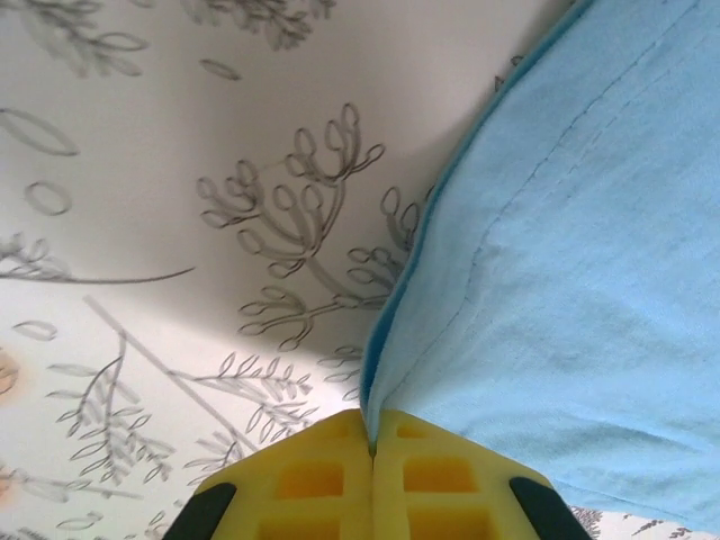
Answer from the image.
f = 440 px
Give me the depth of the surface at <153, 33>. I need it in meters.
I'd say 0.066 m.

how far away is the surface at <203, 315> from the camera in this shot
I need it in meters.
It's about 0.093 m away.

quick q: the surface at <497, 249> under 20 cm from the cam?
yes

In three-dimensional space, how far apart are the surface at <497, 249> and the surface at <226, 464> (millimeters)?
Around 91 mm, point to point.

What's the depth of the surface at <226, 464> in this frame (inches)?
It's 4.7 in away.

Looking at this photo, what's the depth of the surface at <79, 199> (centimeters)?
Its depth is about 7.7 cm.

